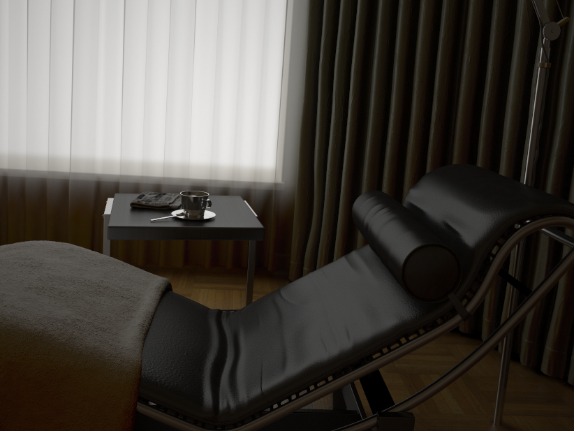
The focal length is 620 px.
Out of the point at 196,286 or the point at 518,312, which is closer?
the point at 518,312

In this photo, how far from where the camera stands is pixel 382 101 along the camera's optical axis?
259 cm

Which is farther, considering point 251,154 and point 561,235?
point 251,154

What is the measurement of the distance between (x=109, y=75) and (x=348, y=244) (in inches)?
53.9

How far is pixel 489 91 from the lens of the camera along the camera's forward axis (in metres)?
2.34

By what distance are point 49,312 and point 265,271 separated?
1.97 m

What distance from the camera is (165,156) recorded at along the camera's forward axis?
2.95m

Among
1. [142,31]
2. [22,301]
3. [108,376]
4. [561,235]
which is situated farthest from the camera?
[142,31]

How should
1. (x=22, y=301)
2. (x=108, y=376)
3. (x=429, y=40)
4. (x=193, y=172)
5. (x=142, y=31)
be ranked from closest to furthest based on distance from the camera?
(x=108, y=376)
(x=22, y=301)
(x=429, y=40)
(x=142, y=31)
(x=193, y=172)

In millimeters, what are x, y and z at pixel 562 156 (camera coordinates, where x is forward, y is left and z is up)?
(2154, -960, 205)

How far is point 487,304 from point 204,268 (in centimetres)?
143

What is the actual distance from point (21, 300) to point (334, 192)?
169 centimetres

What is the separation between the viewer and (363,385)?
152 cm

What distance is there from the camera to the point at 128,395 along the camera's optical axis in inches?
49.1

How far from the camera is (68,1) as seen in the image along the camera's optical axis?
9.18 feet

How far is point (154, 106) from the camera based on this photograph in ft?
9.61

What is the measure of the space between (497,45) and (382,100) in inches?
20.2

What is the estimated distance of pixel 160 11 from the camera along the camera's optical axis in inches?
112

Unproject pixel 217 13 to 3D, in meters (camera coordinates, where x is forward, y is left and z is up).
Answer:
(2.85, 0.33, 0.95)

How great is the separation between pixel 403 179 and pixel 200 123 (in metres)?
1.02

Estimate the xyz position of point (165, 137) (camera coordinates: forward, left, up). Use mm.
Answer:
(2940, 586, 376)

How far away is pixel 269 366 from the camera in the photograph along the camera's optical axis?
4.64ft

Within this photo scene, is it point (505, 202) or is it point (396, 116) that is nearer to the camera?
point (505, 202)
